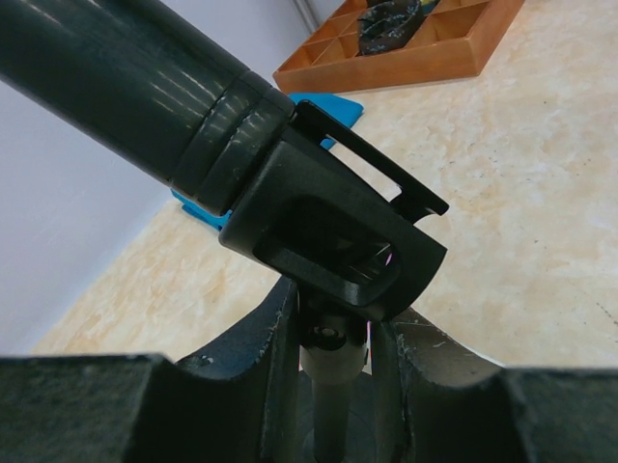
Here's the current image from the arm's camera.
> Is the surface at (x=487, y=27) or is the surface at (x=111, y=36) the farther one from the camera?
The surface at (x=487, y=27).
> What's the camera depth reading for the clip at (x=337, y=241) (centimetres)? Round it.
Approximately 10 cm.
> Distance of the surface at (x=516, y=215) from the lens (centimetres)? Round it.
Approximately 32 cm.
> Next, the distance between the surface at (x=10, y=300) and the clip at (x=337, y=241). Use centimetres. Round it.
Approximately 63 cm.
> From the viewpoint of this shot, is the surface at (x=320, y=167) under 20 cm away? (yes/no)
Yes.
